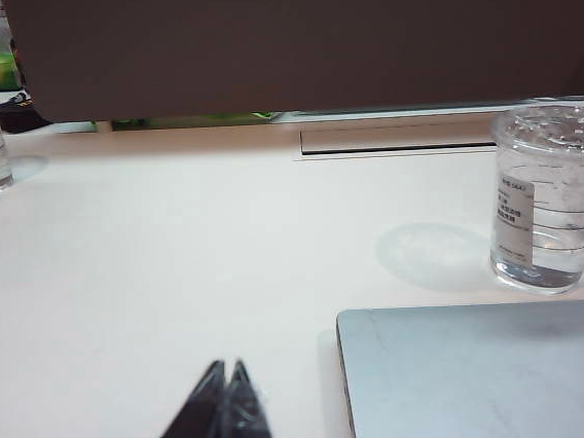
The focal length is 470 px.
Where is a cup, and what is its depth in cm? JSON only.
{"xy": [543, 238], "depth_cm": 32.8}
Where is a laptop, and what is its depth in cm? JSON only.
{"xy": [489, 370], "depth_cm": 26.6}
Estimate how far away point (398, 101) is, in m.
0.71
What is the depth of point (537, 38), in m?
0.66
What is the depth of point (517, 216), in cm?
33.2
